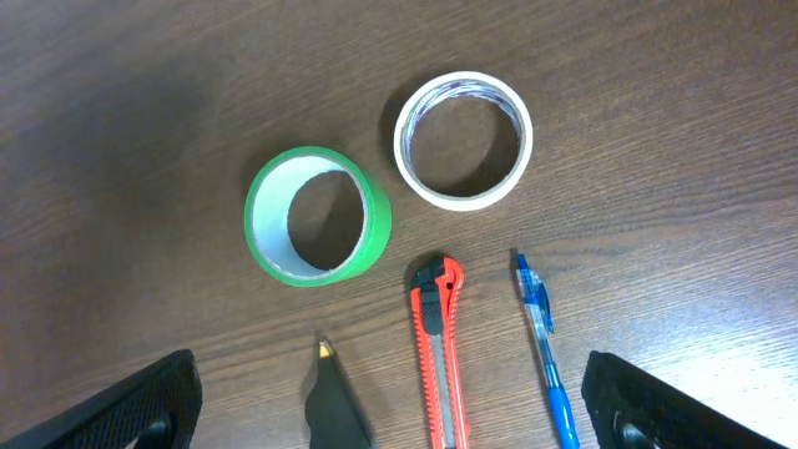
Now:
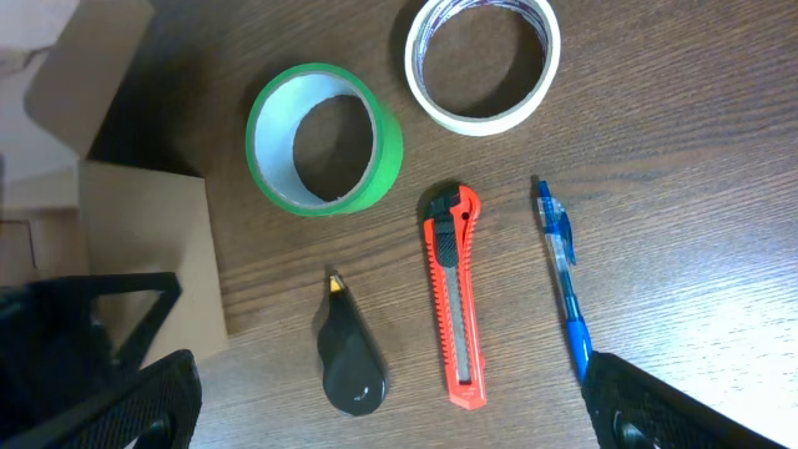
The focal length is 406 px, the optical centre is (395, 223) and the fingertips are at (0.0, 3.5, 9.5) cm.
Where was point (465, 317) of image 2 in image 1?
[450, 384]
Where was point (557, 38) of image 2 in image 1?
[530, 126]
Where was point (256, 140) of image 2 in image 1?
[254, 214]
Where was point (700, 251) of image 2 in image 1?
[667, 321]
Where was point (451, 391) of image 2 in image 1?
out of view
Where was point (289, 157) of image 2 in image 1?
[285, 230]
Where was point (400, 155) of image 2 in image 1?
[389, 227]
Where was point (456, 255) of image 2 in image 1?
[442, 323]
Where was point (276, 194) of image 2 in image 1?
[271, 265]
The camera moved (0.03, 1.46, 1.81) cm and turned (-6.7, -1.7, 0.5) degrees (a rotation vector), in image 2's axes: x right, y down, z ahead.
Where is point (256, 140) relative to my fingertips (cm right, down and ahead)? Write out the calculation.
Same point in image 1: (254, 214)
Lens distortion: small
Without the rotation = (254, 214) rotated by (6.7, 1.7, -0.5) degrees = (266, 168)
Shift in y = 168 - 140 = 28 px
Pixels from centre = 168 - 223 = -55 px
Depth = (focal length · move down - pixels from centre · move ahead) / shift = (406 · 1.46 - (-55) · 1.81) / 28 = (592.76 - (-99.55)) / 28 = 692.31 / 28 = 24.7 cm
Right of the camera = (x - centre x) · depth / focal length = (256 - 395) · 24.7 / 406 = -8.5 cm
Down from the camera = (y - centre y) · depth / focal length = (140 - 223) · 24.7 / 406 = -5.0 cm
Offset = (right, down, depth) - fingertips = (-8.5, -5.0, 24.7) - (0.0, 3.5, 9.5) = (-8.5, -8.5, 15.2) cm
Between the fingers? no
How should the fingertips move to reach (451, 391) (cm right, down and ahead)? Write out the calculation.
Same point in image 1: out of view, so can't triangulate
Estimated depth ≈ 27.2 cm
Right of the camera = (x - centre x) · depth / focal length = (451 - 395) · 27.2 / 406 = 3.8 cm
Down from the camera = (y - centre y) · depth / focal length = (391 - 223) · 27.2 / 406 = 11.3 cm
Offset = (right, down, depth) - fingertips = (3.8, 11.3, 27.2) - (0.0, 3.5, 9.5) = (3.8, 7.8, 17.7) cm
Between the fingers? no
